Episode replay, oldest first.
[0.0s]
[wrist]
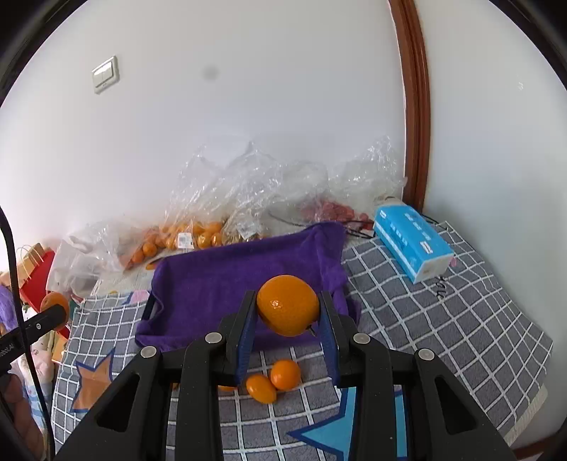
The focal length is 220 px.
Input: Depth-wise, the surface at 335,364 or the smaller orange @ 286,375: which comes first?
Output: The surface at 335,364
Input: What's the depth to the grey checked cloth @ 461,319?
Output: 24.1 centimetres
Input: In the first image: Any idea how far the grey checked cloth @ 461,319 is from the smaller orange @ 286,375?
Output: 27.1 centimetres
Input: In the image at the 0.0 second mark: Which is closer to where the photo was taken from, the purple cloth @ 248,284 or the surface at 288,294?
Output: The surface at 288,294
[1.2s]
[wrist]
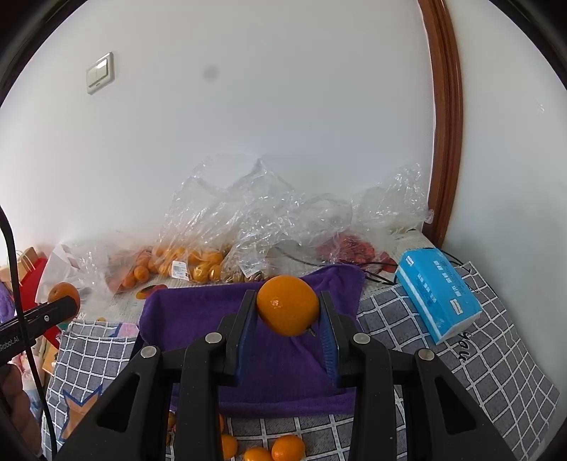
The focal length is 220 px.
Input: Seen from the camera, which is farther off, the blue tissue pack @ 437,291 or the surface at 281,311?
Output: The blue tissue pack @ 437,291
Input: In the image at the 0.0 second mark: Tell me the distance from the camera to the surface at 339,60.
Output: 38.3 centimetres
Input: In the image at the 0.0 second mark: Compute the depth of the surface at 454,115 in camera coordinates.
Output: 33.6 centimetres
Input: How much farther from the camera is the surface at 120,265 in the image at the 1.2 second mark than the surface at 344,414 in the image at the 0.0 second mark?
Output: 19.9 centimetres
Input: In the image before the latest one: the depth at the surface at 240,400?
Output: 21.9 centimetres
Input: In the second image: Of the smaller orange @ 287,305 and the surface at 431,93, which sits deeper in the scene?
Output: The surface at 431,93
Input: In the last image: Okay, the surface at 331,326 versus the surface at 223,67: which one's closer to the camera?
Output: The surface at 331,326
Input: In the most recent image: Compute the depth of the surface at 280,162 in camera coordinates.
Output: 43.0 centimetres
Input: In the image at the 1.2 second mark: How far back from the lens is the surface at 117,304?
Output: 36.7 centimetres
